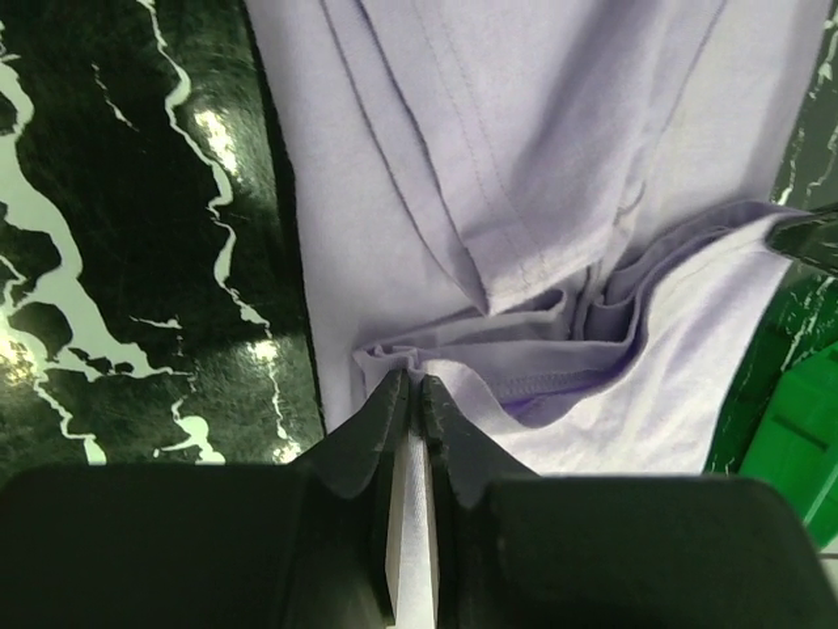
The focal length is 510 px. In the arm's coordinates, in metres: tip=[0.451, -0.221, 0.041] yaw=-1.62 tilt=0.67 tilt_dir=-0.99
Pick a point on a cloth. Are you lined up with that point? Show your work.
Cloth: at (504, 160)
Spot straight below the gripper: (409, 380)
Gap right in the picture ≈ 0.045 m
Gap up in the picture ≈ 0.056 m
Picture right, in the arm's axes = (cos(yaw), sin(yaw)) = (cos(-1.62), sin(-1.62)) = (-0.049, -0.999)
Picture up, in the arm's axes = (-sin(yaw), cos(yaw)) = (0.999, -0.049)
Move = gap right × picture right + gap up × picture up = 0.045 × (-0.049, -0.999) + 0.056 × (0.999, -0.049) = (0.054, -0.048) m
Target = tip + move = (0.451, -0.221) + (0.054, -0.048) = (0.505, -0.269) m
Length of the move = √(0.054² + (-0.048)²) = 0.072 m
Lined up (within 0.02 m)? 0.072 ≥ 0.02, so no
